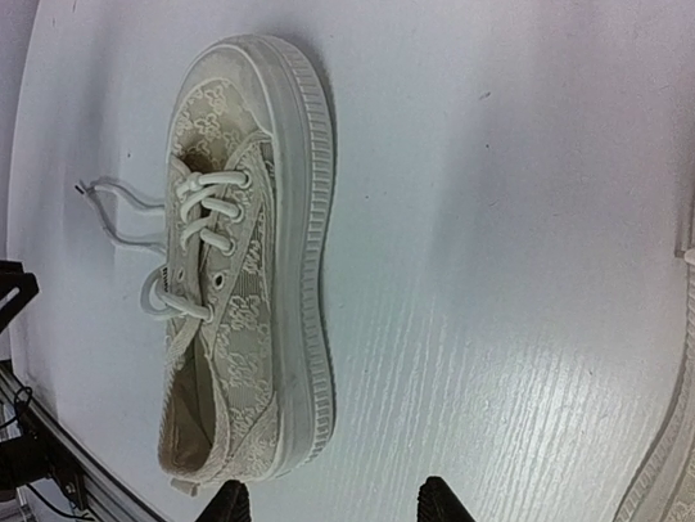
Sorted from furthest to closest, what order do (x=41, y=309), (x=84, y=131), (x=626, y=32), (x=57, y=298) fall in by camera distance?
(x=41, y=309), (x=57, y=298), (x=84, y=131), (x=626, y=32)

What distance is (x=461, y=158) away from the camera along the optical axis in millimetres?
199

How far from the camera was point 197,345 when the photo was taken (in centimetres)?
19.9

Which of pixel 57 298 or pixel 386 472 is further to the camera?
pixel 57 298

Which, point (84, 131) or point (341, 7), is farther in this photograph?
point (84, 131)

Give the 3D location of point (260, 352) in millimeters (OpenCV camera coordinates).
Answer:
(-39, 41, 194)

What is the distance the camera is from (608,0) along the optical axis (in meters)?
0.156

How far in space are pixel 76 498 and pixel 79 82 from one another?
1.561 ft

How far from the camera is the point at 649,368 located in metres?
0.161

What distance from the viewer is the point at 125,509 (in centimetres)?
37.1

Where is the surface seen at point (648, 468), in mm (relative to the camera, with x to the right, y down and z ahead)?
(137, 92, 153)

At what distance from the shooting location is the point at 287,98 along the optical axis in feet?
0.665

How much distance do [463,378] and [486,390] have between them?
13mm

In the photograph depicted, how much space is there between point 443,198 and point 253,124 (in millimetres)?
96

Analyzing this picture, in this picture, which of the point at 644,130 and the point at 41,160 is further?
the point at 41,160

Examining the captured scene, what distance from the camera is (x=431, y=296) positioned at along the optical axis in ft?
0.694

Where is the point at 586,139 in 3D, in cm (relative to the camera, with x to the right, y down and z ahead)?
(10.4, -5.3, 17.0)

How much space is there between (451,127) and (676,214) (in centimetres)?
11.1

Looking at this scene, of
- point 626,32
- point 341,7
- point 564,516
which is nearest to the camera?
point 626,32

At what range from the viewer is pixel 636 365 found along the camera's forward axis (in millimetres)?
164

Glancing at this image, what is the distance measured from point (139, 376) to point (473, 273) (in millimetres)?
290

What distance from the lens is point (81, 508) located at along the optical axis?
41.2 cm

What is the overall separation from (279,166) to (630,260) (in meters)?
0.162
